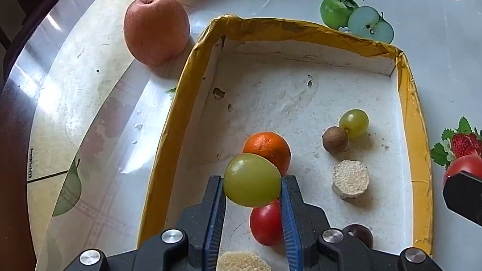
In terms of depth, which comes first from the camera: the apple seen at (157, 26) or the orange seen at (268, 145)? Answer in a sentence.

From the camera's viewpoint, the closer of the apple seen at (157, 26) and the orange seen at (268, 145) is the orange.

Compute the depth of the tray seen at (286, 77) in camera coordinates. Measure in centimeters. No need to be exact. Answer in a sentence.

From the viewpoint of this photo, the tray seen at (286, 77) is 26 cm away.

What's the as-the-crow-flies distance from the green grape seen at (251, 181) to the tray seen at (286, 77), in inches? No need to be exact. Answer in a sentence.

The green grape seen at (251, 181) and the tray seen at (286, 77) are 6 in apart.

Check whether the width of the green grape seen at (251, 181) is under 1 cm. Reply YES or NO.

NO

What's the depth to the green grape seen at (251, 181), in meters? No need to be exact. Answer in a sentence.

The camera sees the green grape seen at (251, 181) at a depth of 0.11 m.

